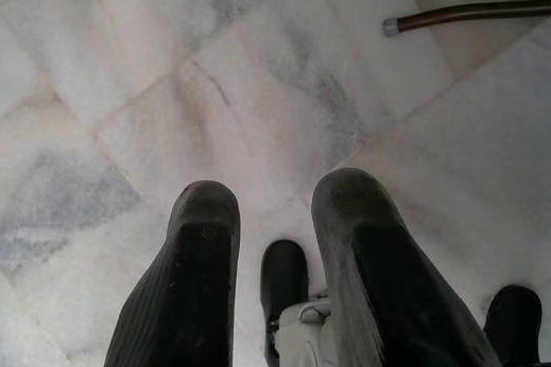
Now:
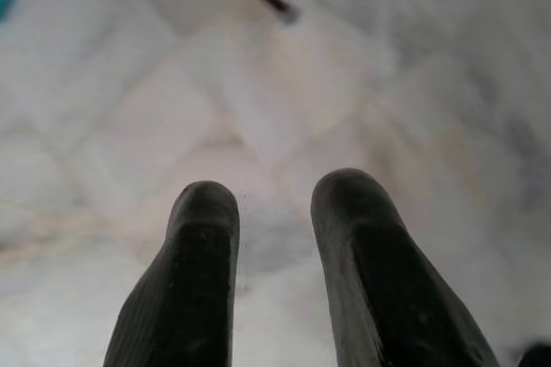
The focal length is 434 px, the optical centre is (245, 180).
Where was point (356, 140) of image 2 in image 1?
[173, 98]
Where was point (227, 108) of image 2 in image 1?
[49, 67]
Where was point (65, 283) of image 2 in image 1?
out of view
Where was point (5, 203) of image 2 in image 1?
out of view
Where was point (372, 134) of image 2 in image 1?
[190, 92]
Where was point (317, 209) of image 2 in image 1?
on the gripper
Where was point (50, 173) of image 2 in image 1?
out of view
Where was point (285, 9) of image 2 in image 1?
out of view
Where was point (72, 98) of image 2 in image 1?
out of view
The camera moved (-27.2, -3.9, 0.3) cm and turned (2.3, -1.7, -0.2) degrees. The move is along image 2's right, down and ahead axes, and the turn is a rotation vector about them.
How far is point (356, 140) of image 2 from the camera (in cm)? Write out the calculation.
In image 1: (173, 98)
Lens distortion: small
With the camera's turn undone = (173, 98) rotated by (-2.3, 1.7, 0.2) degrees = (187, 116)
Parallax in x = 187 − 356 = -169 px
Pixels from centre = 187 − 245 = -58 px
Depth = (focal length × move right − pixels from centre × move ahead) ÷ parallax = (434 × (-27.2) − (-58) × 0.3) ÷ (-169) = (-11804.8 − (-17.4)) ÷ (-169) = -11787.4 ÷ (-169) = 69.7 cm
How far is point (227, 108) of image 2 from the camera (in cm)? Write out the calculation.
In image 1: (49, 67)
Lens distortion: small
With the camera's turn undone = (49, 67) rotated by (-2.3, 1.7, 0.2) degrees = (66, 86)
Parallax in x = 66 − 227 = -161 px
Pixels from centre = 66 − 245 = -179 px
Depth = (focal length × move right − pixels from centre × move ahead) ÷ parallax = (434 × (-27.2) − (-179) × 0.3) ÷ (-161) = (-11804.8 − (-53.7)) ÷ (-161) = -11751.1 ÷ (-161) = 73.0 cm
